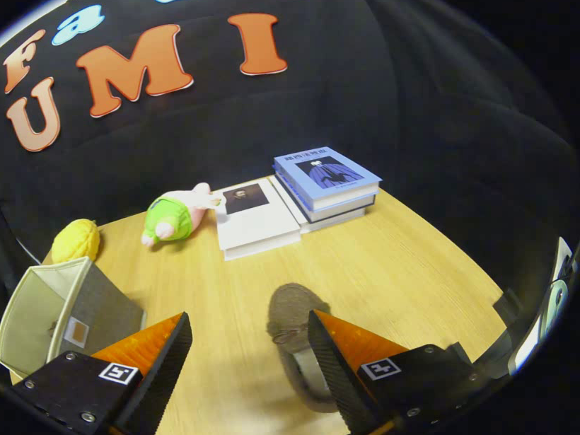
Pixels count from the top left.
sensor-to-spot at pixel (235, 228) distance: 46.5 centimeters
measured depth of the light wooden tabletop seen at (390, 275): 36.7 centimeters
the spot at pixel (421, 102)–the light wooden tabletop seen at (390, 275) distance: 78.6 centimeters
